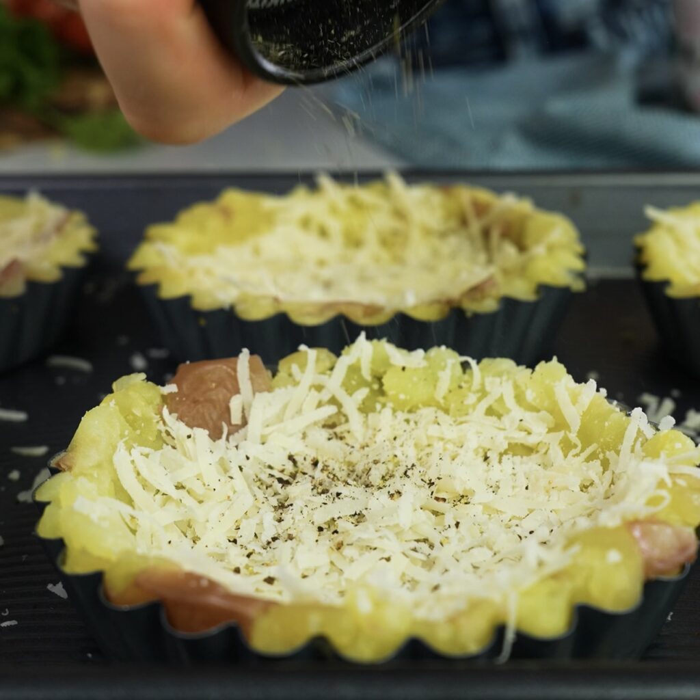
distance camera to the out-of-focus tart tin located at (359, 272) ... 388 millimeters
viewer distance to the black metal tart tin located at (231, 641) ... 246 millimeters
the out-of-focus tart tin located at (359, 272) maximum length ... 107 millimeters
